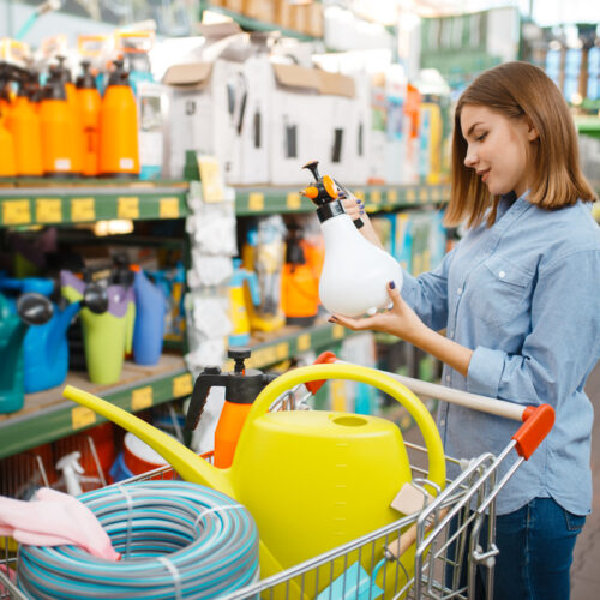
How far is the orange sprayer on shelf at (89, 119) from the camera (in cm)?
196.4
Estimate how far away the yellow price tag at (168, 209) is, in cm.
202.1
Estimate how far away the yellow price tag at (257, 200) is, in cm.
235.9
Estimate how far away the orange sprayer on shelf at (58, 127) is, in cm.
181.1
